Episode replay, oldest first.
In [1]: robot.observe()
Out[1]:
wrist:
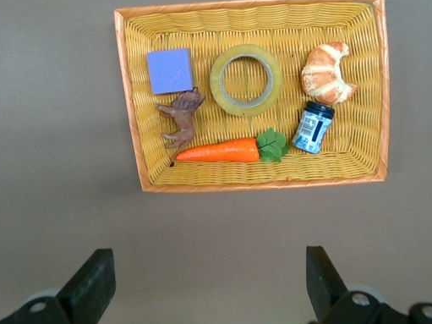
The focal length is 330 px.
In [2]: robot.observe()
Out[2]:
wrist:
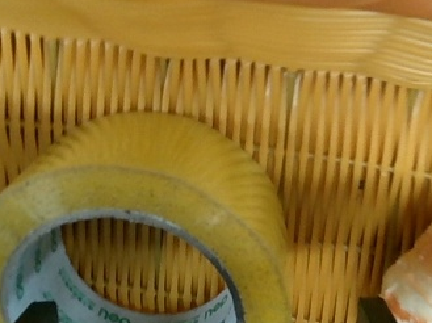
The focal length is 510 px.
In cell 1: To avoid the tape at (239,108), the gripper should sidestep left.
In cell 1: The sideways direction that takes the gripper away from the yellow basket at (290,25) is left.
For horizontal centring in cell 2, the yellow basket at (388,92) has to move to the left.
